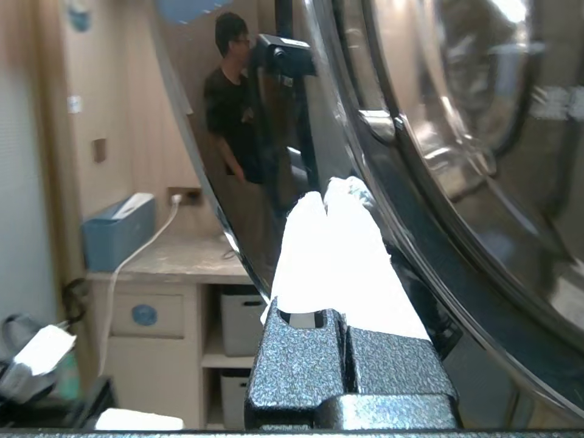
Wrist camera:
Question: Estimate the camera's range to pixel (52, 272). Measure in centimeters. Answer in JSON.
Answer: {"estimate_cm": 167.6}

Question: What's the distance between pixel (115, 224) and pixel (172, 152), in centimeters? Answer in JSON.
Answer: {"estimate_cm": 87.3}

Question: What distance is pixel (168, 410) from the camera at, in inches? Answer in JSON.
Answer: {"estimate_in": 74.9}

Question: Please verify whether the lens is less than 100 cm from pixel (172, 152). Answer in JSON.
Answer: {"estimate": false}

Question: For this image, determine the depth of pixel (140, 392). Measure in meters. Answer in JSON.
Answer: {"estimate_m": 1.892}

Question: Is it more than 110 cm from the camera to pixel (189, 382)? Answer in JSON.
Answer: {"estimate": true}

